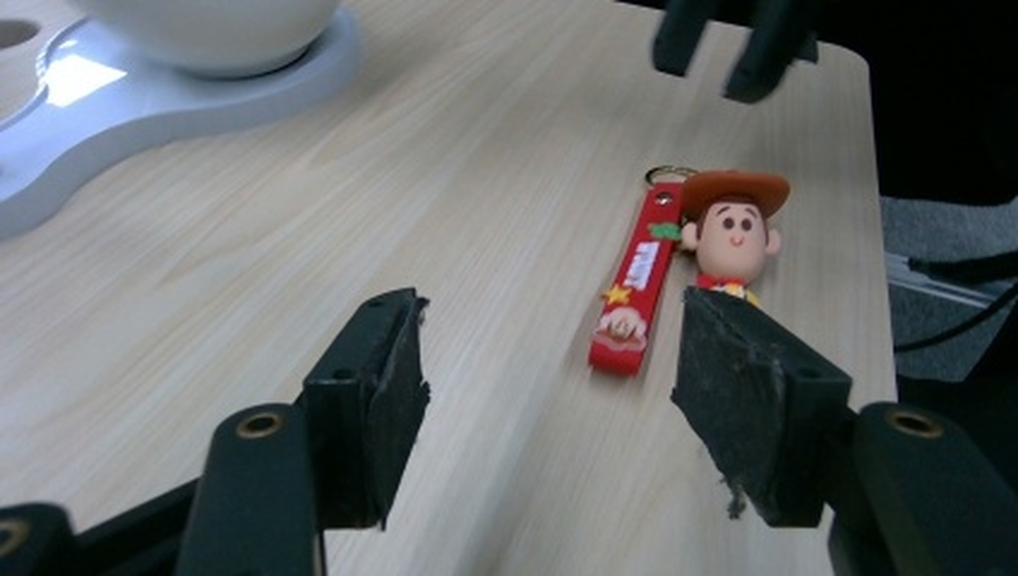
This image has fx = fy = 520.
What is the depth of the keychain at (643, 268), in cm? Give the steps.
True span ~ 1.6 cm
Opposite edges: (623, 262), (664, 275)
Span in pixels = sqrt((664 - 623)**2 + (275 - 262)**2) = 43 px
Distance from the camera = focal length * true span / span in pixels = 520 * 1.6 / 43 = 19.3 cm
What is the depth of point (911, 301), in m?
1.002
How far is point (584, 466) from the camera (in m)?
0.156
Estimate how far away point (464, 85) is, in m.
0.302
